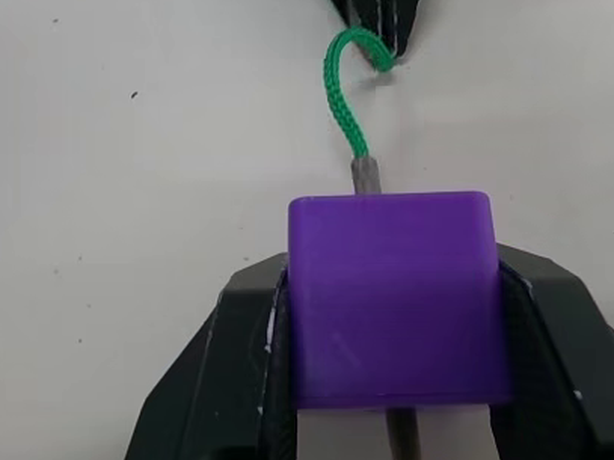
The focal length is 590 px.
Are the camera and the purple block located at (399, 300) separated by more than 3 cm?
(a) No
(b) Yes
Answer: b
Is the spot at (70, 242) nearer than 9 cm to the camera or not?
(a) Yes
(b) No
Answer: b
Please tell me whether the spot at (427, 314) or the spot at (55, 279) is farther from the camera.
(a) the spot at (55, 279)
(b) the spot at (427, 314)
Answer: a
Tell me how far into the scene the spot at (270, 107) sits, measured from the camera.
(a) 12.2 cm
(b) 20.8 cm
Answer: a
Roughly how much farther back than the spot at (214, 400) is the spot at (9, 55)?
(a) 7.3 cm
(b) 11.7 cm
Answer: a
How far into the scene is the spot at (489, 400), counting from the camera?
(a) 4.9 cm
(b) 7.4 cm
Answer: b
Give the 3D distance separating the purple block located at (399, 300) and the spot at (214, 400).
(a) 0.3 cm
(b) 1.4 cm
(c) 2.8 cm
(d) 0.7 cm
Answer: c
